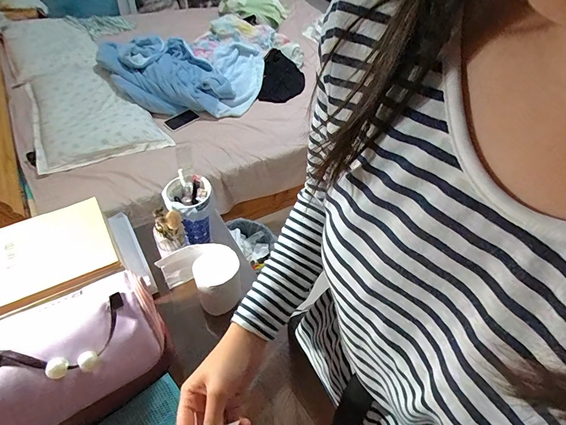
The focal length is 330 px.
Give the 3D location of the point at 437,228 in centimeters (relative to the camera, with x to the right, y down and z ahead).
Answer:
(8.7, 0.9, 18.7)

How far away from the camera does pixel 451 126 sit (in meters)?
0.176

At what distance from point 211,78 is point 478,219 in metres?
1.730

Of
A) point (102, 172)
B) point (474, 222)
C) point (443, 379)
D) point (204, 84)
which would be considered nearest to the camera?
point (474, 222)

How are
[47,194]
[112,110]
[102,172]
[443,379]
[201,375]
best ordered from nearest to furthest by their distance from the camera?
[443,379] → [201,375] → [47,194] → [102,172] → [112,110]

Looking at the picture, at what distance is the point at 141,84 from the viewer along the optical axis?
5.087 feet

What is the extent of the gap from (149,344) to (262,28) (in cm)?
214.4

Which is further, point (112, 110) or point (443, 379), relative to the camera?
point (112, 110)

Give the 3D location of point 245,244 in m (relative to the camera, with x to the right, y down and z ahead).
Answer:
(-0.153, 0.131, 1.352)

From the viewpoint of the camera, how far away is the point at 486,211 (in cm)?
16.6

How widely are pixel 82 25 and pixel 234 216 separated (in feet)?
4.982

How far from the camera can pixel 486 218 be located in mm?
166

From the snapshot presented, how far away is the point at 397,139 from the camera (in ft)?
0.669

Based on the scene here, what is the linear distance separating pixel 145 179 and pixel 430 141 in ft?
4.095

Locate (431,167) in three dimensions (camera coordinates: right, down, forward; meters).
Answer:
(0.084, -0.025, 0.188)

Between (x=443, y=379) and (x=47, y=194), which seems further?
(x=47, y=194)

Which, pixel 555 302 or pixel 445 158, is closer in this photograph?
pixel 555 302

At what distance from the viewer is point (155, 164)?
132.3 cm

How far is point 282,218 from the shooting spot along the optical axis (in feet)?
6.050

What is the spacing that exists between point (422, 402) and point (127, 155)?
54.36 inches

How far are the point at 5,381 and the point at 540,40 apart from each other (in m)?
0.570

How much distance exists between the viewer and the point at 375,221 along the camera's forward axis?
0.222m

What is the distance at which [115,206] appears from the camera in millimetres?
1192
